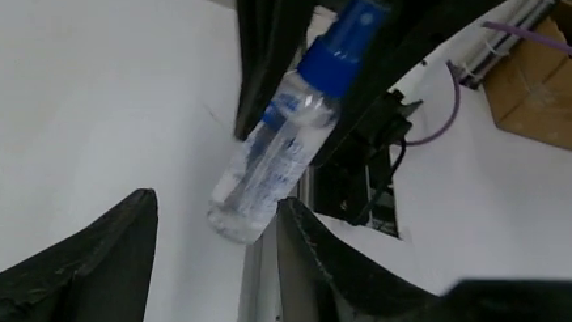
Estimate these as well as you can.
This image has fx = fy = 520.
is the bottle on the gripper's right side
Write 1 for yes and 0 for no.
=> 1
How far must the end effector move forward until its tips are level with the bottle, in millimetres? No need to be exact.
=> About 59mm.
